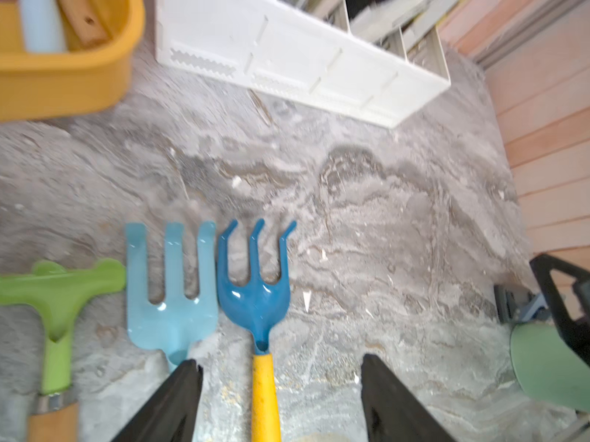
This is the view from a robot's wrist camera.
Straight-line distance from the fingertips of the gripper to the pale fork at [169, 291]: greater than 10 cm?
yes

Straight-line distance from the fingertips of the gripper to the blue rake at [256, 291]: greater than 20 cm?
no

